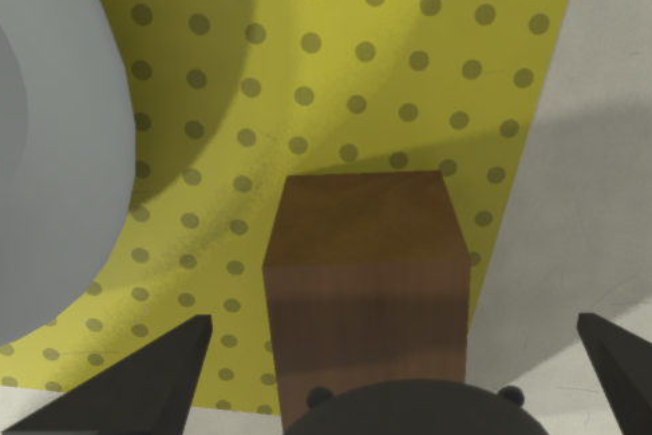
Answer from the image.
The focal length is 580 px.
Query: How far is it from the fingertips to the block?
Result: 3.2 centimeters.
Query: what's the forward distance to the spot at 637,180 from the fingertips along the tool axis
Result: That'd be 3.4 centimeters.
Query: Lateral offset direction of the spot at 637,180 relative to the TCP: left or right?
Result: Right, that's it.
